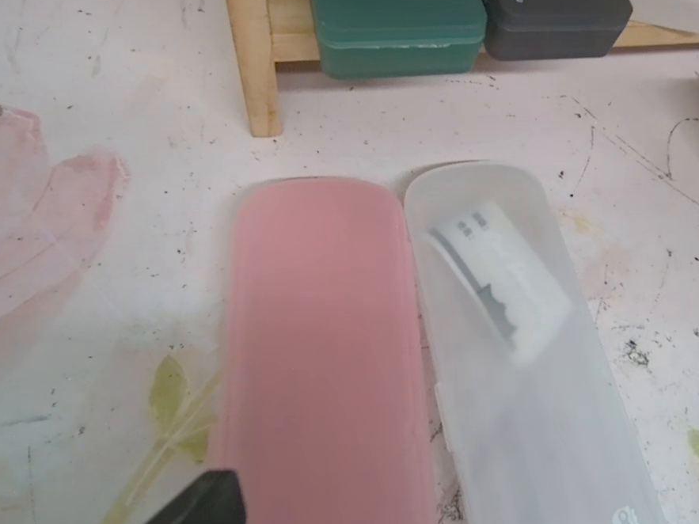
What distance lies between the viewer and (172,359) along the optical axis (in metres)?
0.245

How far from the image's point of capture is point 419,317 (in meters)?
0.241

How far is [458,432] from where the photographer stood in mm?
232

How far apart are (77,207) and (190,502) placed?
0.204 m

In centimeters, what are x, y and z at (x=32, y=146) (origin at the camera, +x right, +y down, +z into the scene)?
(-13.6, -5.1, 28.3)

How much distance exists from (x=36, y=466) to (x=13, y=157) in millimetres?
127

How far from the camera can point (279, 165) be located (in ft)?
0.929

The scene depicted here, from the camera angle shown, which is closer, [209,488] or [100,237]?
[209,488]

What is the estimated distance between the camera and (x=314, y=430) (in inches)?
8.56

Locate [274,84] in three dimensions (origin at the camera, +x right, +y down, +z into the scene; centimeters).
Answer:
(-3.2, -7.7, 25.5)

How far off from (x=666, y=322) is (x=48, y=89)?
324mm

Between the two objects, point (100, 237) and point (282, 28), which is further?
point (100, 237)

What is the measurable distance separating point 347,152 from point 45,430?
0.159 m

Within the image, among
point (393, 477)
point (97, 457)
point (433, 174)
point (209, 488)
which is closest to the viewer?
point (209, 488)

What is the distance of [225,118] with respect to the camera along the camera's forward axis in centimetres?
29.3

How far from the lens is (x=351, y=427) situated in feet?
0.714

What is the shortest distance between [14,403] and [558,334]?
0.697 ft

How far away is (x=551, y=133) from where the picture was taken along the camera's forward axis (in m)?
0.295

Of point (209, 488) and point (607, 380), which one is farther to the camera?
point (607, 380)

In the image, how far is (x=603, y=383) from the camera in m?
0.234

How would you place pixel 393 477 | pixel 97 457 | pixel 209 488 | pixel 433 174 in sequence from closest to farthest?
pixel 209 488 < pixel 393 477 < pixel 97 457 < pixel 433 174

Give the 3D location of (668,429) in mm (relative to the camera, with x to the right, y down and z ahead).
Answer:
(147, 74, 228)

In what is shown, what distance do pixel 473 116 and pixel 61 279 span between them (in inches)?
8.07
